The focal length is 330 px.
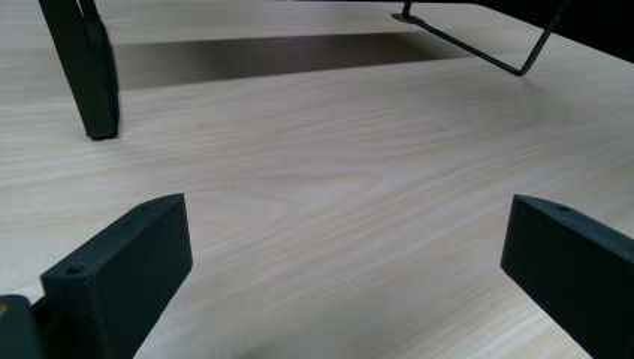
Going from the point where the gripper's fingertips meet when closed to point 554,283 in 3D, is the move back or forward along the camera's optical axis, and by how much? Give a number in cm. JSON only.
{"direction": "back", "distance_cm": 3.5}

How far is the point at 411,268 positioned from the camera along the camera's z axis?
0.187 metres

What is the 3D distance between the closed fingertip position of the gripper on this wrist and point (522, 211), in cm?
5.3

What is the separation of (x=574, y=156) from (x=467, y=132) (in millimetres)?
102

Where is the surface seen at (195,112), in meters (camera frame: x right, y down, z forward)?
(-0.104, -0.057, 0.277)

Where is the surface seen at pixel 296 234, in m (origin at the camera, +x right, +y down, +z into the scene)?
(-0.012, 0.032, 0.195)

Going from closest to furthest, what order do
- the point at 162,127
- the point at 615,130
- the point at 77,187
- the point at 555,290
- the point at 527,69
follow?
the point at 555,290
the point at 77,187
the point at 162,127
the point at 615,130
the point at 527,69

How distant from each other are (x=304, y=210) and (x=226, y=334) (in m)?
0.087

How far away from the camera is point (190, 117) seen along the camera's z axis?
0.271m

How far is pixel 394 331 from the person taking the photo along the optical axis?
158 mm

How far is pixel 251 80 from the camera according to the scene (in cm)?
33.6

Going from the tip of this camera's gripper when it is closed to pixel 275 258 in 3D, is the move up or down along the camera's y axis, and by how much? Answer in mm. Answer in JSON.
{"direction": "down", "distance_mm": 36}

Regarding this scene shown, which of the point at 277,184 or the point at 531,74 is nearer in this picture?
the point at 277,184

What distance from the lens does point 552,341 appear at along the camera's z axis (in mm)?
163

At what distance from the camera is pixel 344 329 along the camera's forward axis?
0.510 ft

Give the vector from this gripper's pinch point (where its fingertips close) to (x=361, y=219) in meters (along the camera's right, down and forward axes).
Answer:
(0.019, 0.018, 0.097)

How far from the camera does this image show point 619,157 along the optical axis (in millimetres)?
312

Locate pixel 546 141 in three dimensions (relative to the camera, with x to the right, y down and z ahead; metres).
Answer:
(0.227, -0.038, 0.319)

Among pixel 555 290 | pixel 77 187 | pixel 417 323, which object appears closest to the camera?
pixel 555 290

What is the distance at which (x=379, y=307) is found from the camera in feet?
0.544

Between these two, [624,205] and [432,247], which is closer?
[432,247]

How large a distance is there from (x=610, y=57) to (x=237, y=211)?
72.2 centimetres

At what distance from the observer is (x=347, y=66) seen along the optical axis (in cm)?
39.2

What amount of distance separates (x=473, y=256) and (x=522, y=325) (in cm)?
4.4

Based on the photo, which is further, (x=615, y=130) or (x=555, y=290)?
(x=615, y=130)

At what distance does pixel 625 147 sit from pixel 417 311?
328 mm

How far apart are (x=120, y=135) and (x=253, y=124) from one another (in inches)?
3.94
